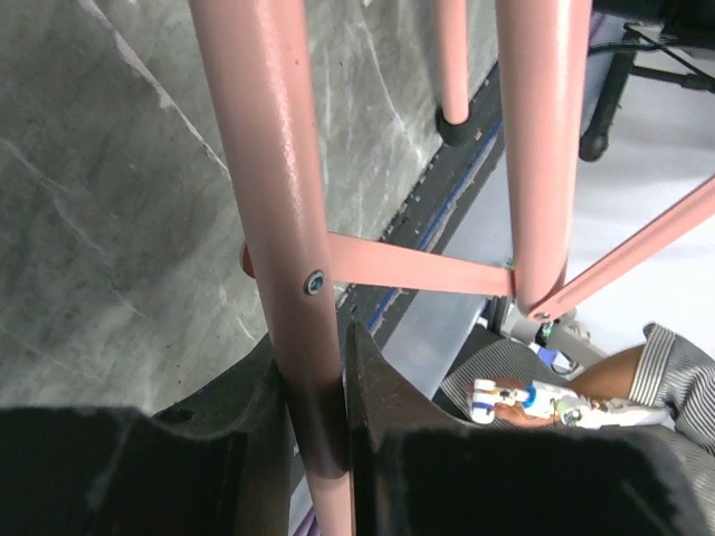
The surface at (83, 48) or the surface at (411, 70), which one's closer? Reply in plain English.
Going with the surface at (83, 48).
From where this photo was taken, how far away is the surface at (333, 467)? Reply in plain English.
Looks like 115 millimeters.
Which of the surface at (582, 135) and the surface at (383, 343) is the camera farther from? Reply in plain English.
The farther one is the surface at (582, 135).
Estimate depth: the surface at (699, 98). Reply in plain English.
That's 914 millimeters.
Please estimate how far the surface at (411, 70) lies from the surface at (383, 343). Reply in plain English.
That's roughly 214 millimeters.
